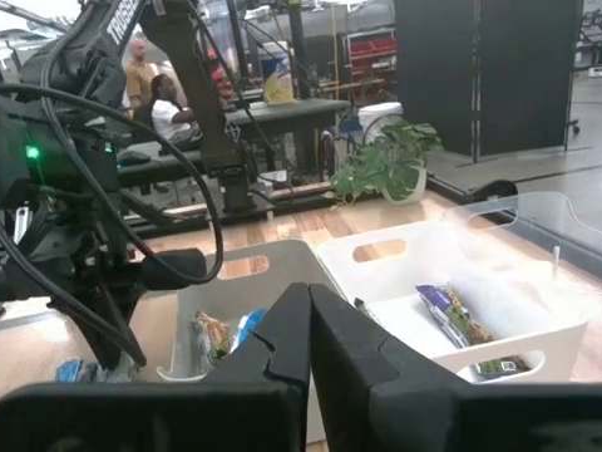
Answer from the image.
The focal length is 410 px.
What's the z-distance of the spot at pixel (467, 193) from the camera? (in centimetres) 68.6 cm.
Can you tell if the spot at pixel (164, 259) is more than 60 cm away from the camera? No.
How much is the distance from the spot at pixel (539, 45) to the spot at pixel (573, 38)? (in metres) 0.227 m.
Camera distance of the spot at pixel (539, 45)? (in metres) 3.247 m.
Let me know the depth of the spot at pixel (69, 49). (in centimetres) 32.5 cm.
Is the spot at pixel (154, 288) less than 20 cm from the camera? No.
